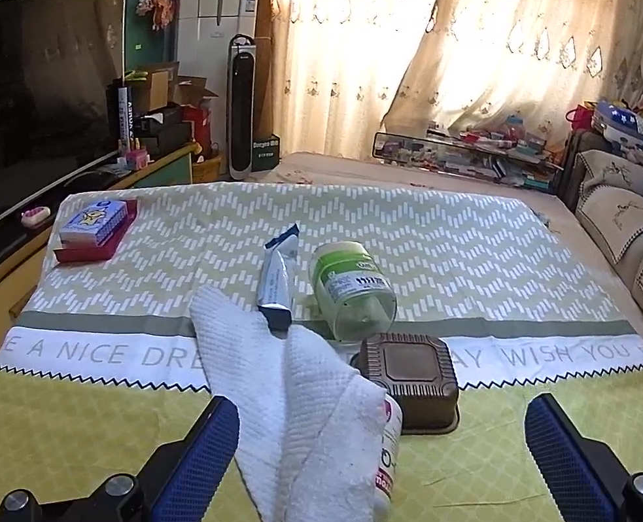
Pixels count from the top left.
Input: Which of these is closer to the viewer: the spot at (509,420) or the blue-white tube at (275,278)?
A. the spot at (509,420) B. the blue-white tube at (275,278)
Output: A. the spot at (509,420)
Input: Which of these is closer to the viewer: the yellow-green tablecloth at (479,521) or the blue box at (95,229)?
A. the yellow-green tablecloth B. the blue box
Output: A. the yellow-green tablecloth
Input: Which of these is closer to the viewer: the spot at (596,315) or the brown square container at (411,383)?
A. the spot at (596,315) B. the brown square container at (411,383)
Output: B. the brown square container at (411,383)
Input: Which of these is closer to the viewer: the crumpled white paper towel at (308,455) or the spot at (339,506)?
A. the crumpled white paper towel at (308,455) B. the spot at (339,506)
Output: B. the spot at (339,506)
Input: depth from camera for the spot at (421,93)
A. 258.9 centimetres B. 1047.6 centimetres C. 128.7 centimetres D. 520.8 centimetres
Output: A. 258.9 centimetres
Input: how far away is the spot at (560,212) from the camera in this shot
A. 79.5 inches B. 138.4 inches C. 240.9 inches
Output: A. 79.5 inches
